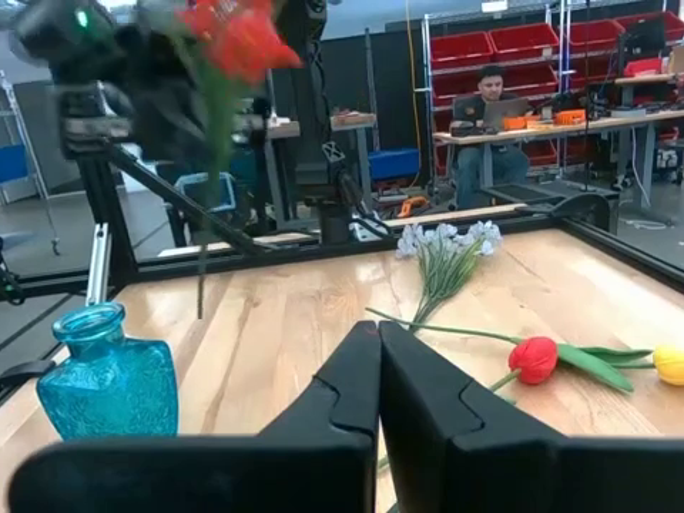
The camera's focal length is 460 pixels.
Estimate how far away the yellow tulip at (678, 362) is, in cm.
34.8
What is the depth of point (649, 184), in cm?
346.1
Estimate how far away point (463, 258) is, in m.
0.627
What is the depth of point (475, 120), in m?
3.306
